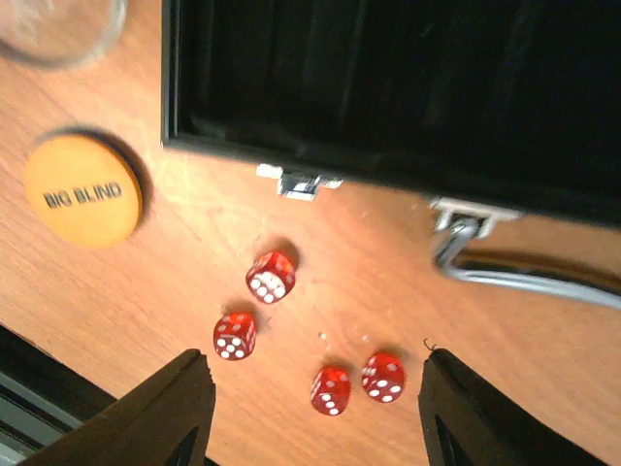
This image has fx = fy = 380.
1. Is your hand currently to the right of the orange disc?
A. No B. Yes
B
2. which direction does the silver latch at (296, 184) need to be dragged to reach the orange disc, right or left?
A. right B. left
B
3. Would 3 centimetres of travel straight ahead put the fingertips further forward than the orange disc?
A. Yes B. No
B
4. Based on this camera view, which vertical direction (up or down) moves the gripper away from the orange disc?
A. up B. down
B
